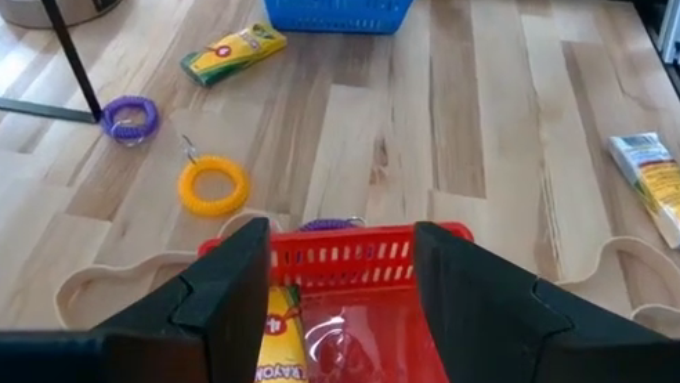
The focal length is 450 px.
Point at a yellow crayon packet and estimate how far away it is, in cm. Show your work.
Pixel: (252, 44)
Edge pixels: (226, 36), (242, 70)
Size in the image = √((242 - 226)² + (70 - 36)²) = 38 px
True size ≈ 3.7 cm
Depth = focal length × true size / size in the image = 450 × 3.7 / 38 = 43.8 cm
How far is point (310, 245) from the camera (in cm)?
25.4
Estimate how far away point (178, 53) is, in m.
0.432
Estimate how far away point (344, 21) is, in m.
0.440
